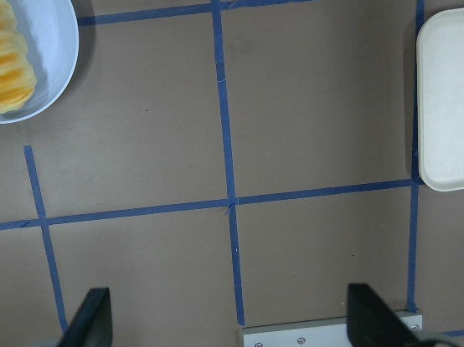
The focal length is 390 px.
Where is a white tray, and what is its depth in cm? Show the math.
Pixel: (440, 39)
Opposite edges: (440, 12), (440, 190)
Span in pixels = 190 - 12 = 178 px
True span ≈ 21.7 cm
Distance = focal length × true span / span in pixels = 390 × 21.7 / 178 = 47.5 cm
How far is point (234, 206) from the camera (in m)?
0.51
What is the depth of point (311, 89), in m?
0.47
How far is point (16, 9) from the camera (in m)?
0.45
